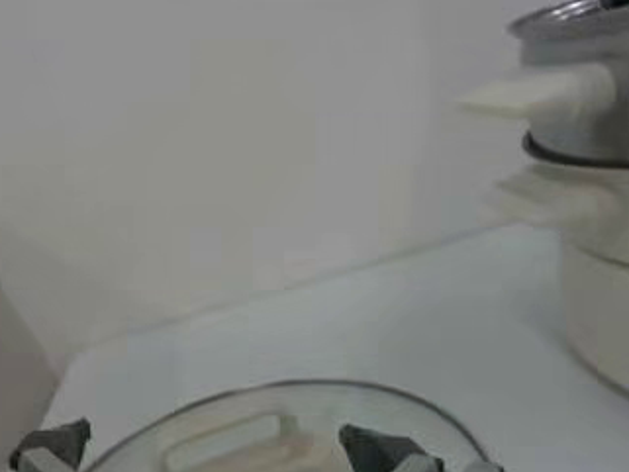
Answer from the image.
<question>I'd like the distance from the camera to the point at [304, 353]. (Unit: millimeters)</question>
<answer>558 mm.</answer>
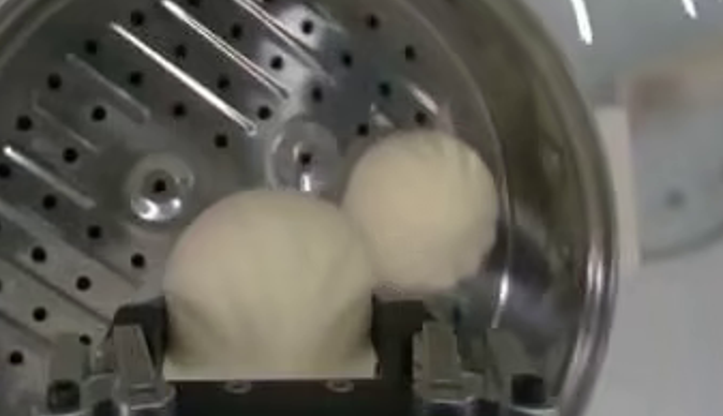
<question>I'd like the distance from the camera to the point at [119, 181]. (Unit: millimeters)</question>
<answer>318 mm.</answer>
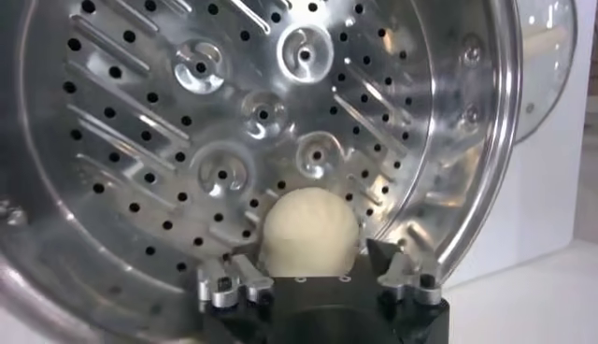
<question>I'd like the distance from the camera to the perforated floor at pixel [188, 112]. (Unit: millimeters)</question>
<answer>207 mm.</answer>
